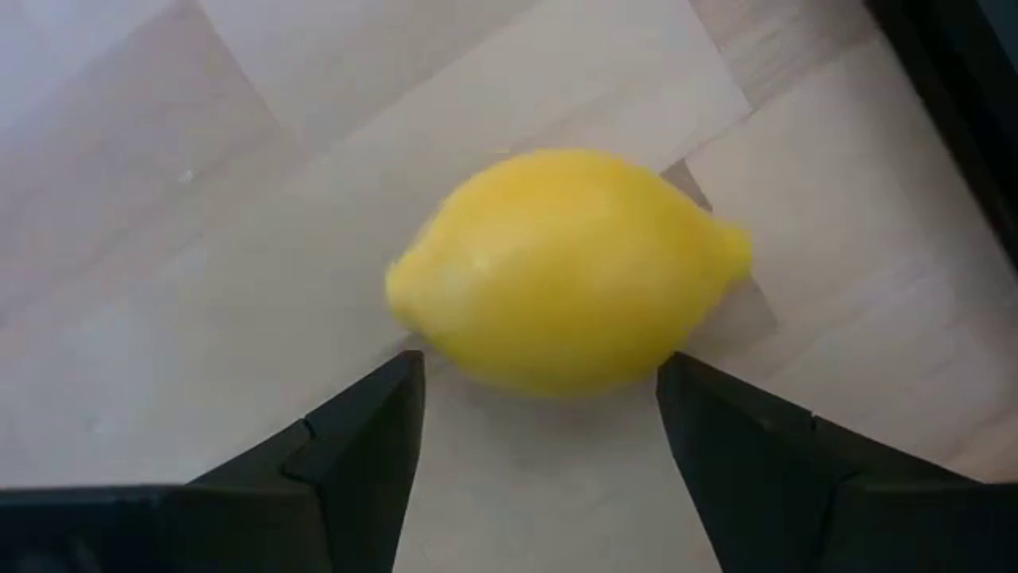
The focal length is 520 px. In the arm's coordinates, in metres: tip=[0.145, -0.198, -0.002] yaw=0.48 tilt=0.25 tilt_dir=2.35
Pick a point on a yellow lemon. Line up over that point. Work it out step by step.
Yellow lemon: pixel (567, 268)
Going straight down, the gripper lands at: (557, 375)
Offset right in the image ≈ 0.001 m
Offset up in the image ≈ 0.024 m
Image right, in the arm's axes = (cos(yaw), sin(yaw)) = (cos(0.48), sin(0.48)) = (0.887, 0.462)
Image up, in the arm's axes = (-sin(yaw), cos(yaw)) = (-0.462, 0.887)
Move = offset right × image right + offset up × image up = 0.001 × (0.887, 0.462) + 0.024 × (-0.462, 0.887) = (-0.010, 0.022) m
New position = tip + move = (0.145, -0.198) + (-0.010, 0.022) = (0.135, -0.176) m
Length of the move = √((-0.010)² + 0.022²) = 0.024 m
Lined up already (within 0.02 m)? 0.024 ≥ 0.02, so no
